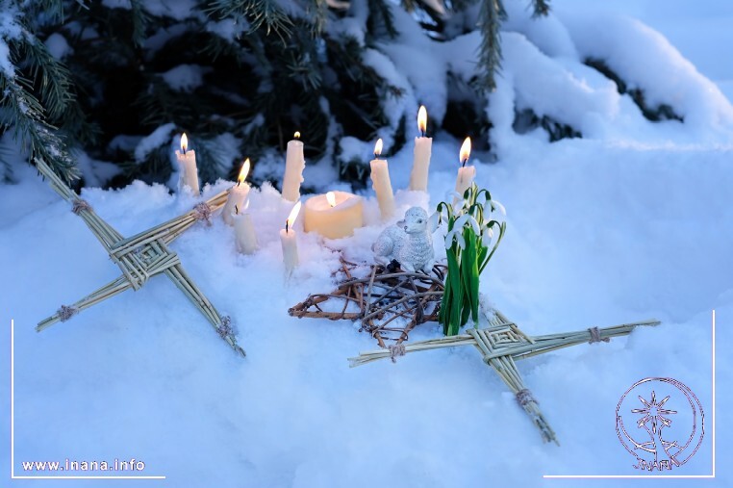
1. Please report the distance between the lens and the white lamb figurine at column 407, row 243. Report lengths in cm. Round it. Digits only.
114
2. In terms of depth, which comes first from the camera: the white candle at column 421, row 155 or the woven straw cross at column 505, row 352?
woven straw cross
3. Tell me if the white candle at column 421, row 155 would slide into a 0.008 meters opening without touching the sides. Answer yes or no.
No.
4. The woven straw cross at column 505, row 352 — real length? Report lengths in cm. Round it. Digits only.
29
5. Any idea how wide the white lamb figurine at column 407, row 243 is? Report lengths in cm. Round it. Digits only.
6
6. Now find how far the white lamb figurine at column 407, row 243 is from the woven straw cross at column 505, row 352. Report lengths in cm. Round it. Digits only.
17
